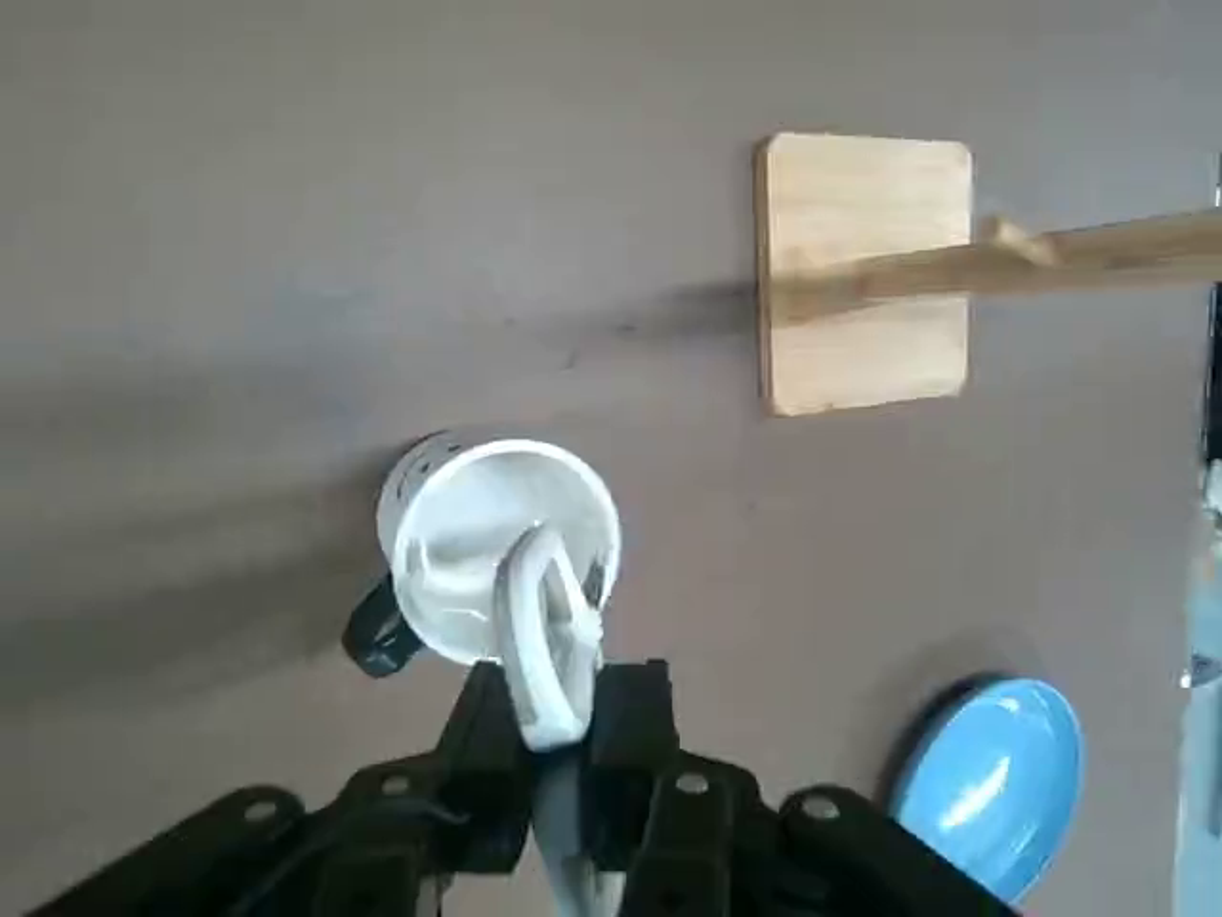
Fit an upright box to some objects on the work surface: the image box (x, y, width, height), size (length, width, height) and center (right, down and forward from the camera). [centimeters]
- white mug: [346, 432, 276, 242]; [11.4, 9.0, 8.7]; [-6.5, 3.4, 33.4] cm

